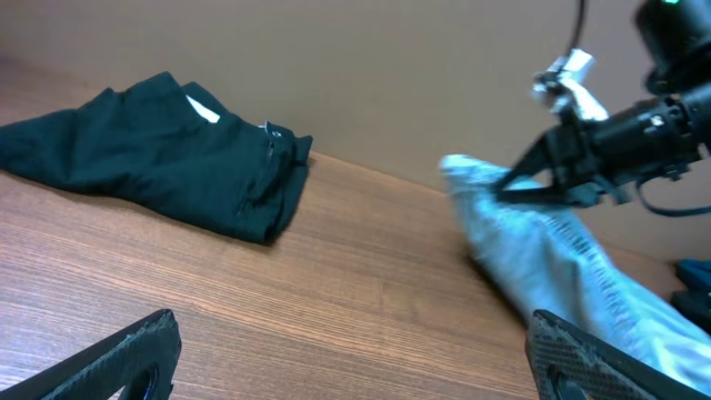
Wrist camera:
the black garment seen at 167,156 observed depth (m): 0.425
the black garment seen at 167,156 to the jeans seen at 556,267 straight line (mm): 439
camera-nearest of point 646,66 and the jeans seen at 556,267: jeans seen at 556,267
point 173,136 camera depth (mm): 459
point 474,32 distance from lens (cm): 49.7
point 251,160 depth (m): 0.431
